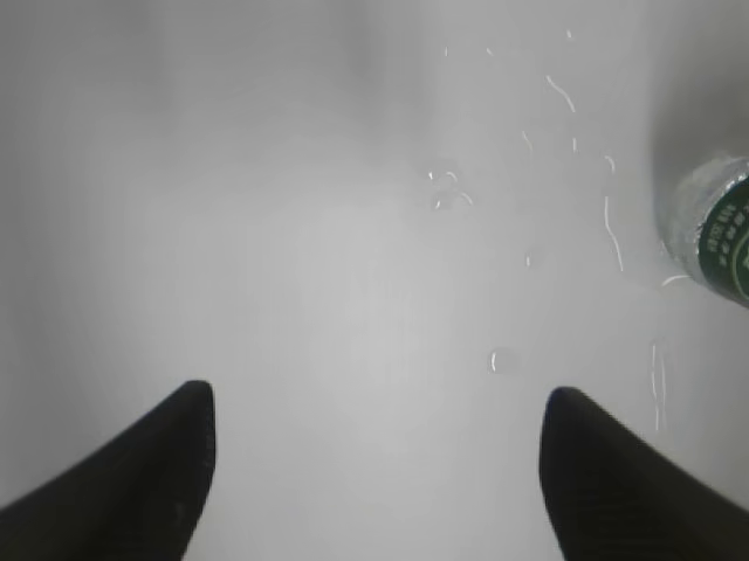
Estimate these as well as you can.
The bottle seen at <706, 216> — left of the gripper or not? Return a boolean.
false
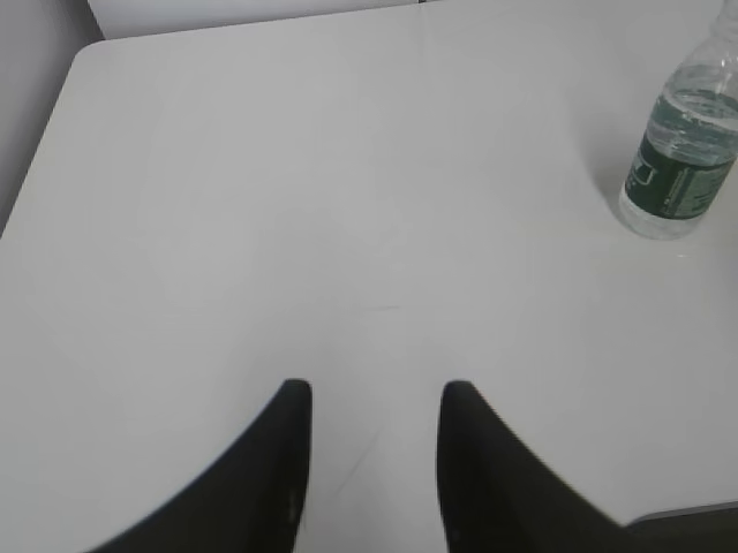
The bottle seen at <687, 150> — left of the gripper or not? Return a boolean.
false
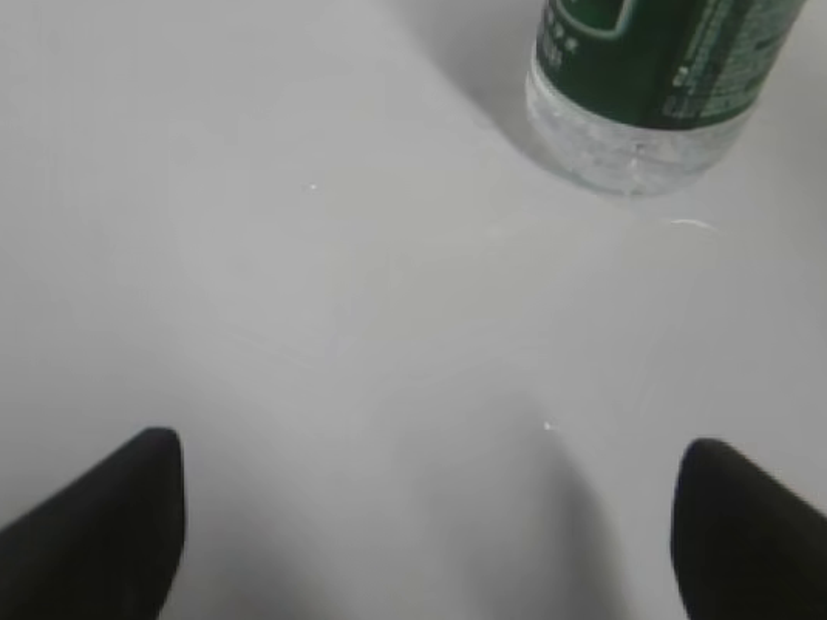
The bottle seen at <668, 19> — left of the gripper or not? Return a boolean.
false
